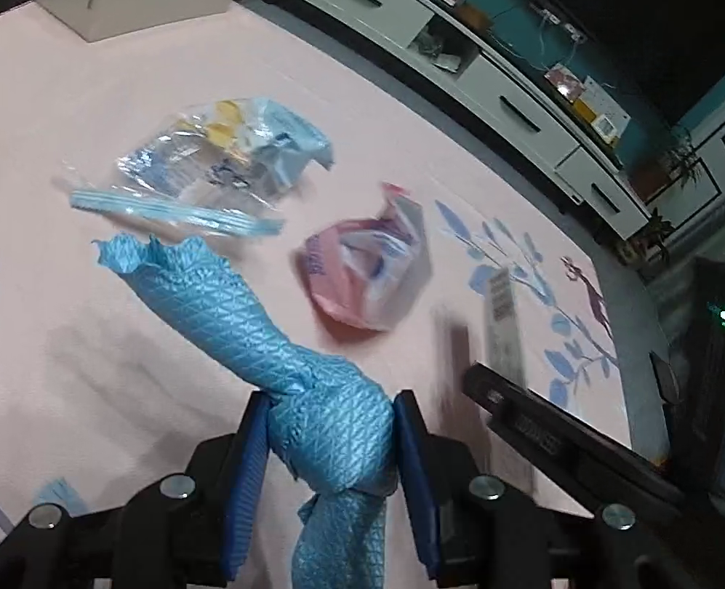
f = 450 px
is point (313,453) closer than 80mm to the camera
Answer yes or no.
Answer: no
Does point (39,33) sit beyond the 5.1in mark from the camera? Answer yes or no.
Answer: yes
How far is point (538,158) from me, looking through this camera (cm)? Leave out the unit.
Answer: 184.9
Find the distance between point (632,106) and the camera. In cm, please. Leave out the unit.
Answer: 181.4
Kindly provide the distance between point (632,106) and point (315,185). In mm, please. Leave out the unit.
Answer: 2241
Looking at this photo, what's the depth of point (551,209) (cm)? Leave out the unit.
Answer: 193.7
